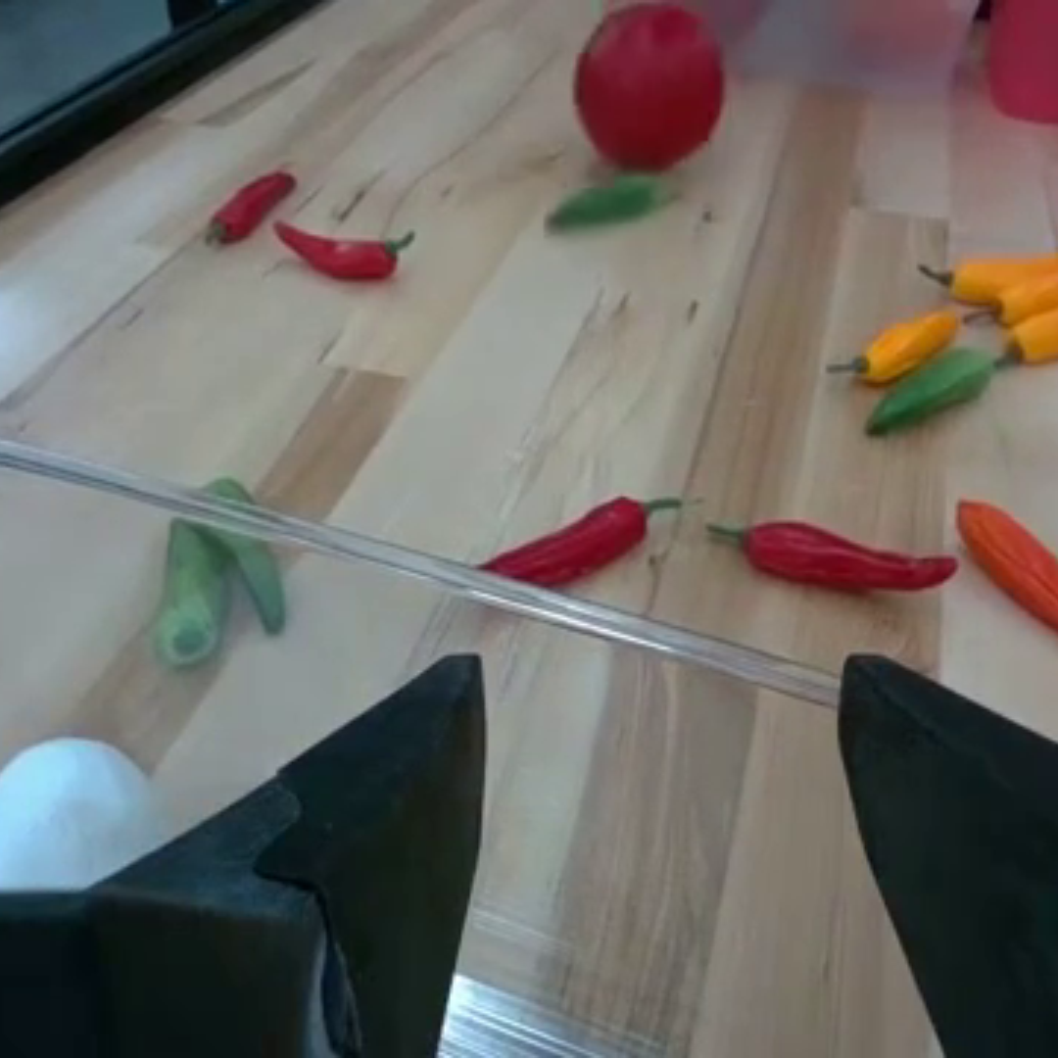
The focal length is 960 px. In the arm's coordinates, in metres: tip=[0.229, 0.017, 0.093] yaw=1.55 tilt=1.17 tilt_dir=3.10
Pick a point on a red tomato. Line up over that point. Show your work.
Red tomato: at (648, 72)
Spot straight below the gripper: (612, 1037)
Gap right in the picture ≈ 0.021 m
Gap up in the picture ≈ 0.360 m
Picture right, in the arm's axes = (cos(yaw), sin(yaw)) = (cos(1.55), sin(1.55)) = (0.021, 1.000)
Picture up, in the arm's axes = (-sin(yaw), cos(yaw)) = (-1.000, 0.021)
Move = gap right × picture right + gap up × picture up = 0.021 × (0.021, 1.000) + 0.360 × (-1.000, 0.021) = (-0.360, 0.029) m
New position = tip + move = (0.229, 0.017) + (-0.360, 0.029) = (-0.131, 0.046) m
Distance to move = √((-0.360)² + 0.029²) = 0.361 m
Lined up to begin with (within 0.02 m)? 0.361 ≥ 0.02, so no
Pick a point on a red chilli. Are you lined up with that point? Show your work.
Red chilli: at (583, 545)
Spot straight below the gripper: (612, 1037)
Gap right in the picture ≈ -0.006 m
Gap up in the picture ≈ 0.123 m
Picture right, in the arm's axes = (cos(yaw), sin(yaw)) = (cos(1.55), sin(1.55)) = (0.021, 1.000)
Picture up, in the arm's axes = (-sin(yaw), cos(yaw)) = (-1.000, 0.021)
Move = gap right × picture right + gap up × picture up = -0.006 × (0.021, 1.000) + 0.123 × (-1.000, 0.021) = (-0.123, -0.003) m
New position = tip + move = (0.229, 0.017) + (-0.123, -0.003) = (0.106, 0.014) m
Distance to move = √((-0.123)² + (-0.003)²) = 0.123 m
Lined up (within 0.02 m)? 0.123 ≥ 0.02, so no
